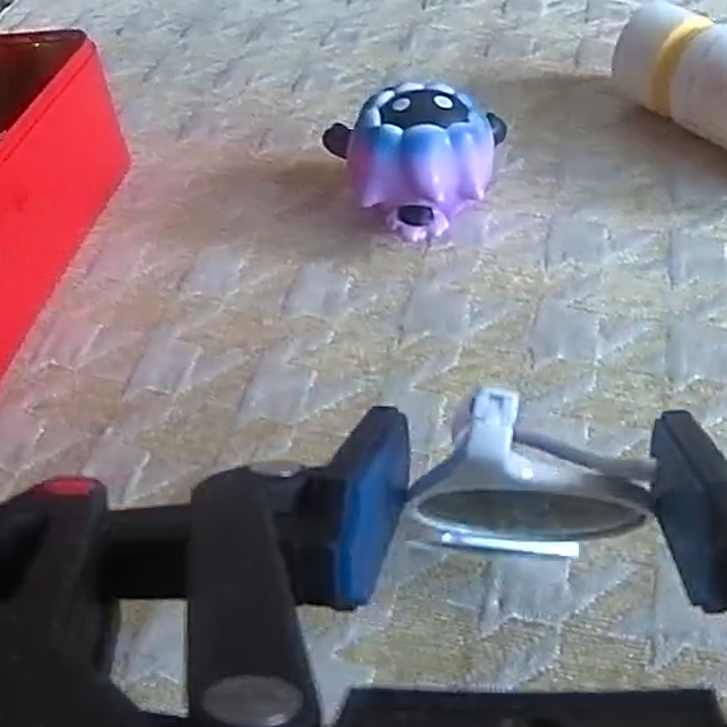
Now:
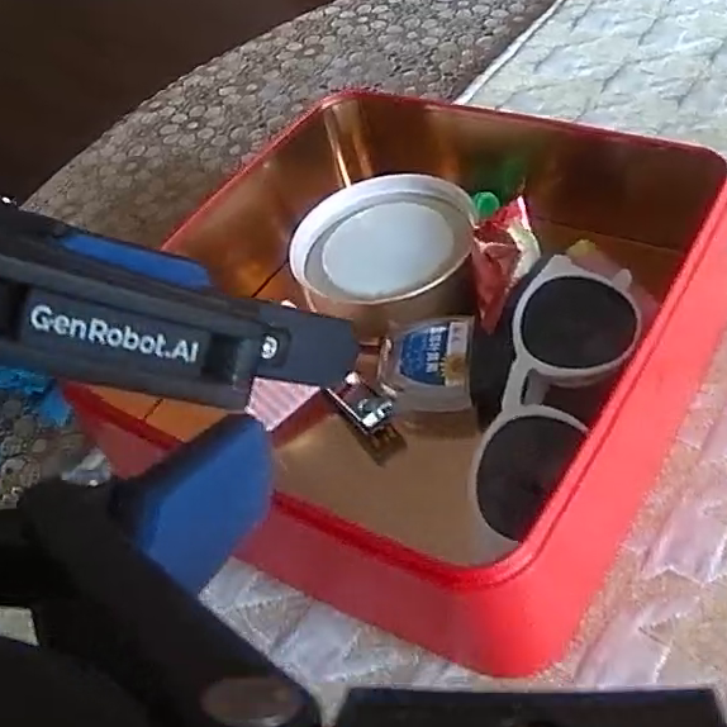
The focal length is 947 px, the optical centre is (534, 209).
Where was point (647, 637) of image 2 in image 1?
[29, 416]
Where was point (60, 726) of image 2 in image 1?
on the gripper
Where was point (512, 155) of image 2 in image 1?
out of view
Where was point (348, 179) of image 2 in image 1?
out of view
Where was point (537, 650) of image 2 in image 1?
out of view
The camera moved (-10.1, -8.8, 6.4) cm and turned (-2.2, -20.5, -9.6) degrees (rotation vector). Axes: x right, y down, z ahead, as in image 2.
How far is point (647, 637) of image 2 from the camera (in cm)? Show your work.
Same point in image 1: (29, 416)
Lens distortion: too large to triangulate
Depth: about 25.3 cm
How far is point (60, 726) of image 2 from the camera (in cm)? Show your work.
Same point in image 1: it moves with the camera, so can't triangulate
Depth: about 4.9 cm
